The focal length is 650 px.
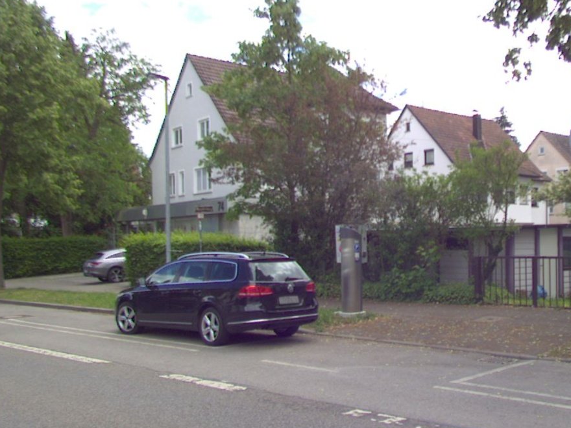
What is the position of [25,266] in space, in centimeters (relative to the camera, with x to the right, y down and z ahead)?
(-1389, 283, 3748)

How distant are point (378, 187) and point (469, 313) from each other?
4.21 meters

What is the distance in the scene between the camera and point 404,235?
16.7m

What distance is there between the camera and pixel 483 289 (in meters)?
14.6

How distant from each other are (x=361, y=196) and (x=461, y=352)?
8.92 metres

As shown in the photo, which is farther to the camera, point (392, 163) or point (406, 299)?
point (392, 163)

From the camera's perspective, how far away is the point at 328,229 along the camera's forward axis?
60.8ft

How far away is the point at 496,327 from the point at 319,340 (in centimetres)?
320

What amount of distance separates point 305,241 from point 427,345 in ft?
33.4

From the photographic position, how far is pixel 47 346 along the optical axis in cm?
1151

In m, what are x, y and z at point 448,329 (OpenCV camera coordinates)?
(2.96, 2.03, 11.42)

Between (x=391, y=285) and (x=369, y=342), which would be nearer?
(x=369, y=342)

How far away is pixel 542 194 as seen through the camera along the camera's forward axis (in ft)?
42.8

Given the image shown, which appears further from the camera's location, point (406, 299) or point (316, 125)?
point (316, 125)

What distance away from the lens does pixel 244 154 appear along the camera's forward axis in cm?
1872

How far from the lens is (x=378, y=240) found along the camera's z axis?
17.2 m

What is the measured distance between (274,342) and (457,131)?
3968 centimetres

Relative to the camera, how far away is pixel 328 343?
10882 millimetres

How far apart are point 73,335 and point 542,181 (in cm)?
971

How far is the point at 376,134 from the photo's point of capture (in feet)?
59.8

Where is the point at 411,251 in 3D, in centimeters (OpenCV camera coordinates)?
(331, 94, 1661)

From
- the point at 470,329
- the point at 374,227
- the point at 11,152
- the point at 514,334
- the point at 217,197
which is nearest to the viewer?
the point at 514,334

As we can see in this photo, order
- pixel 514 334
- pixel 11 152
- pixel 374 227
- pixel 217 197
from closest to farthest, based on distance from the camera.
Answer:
pixel 514 334 → pixel 374 227 → pixel 11 152 → pixel 217 197
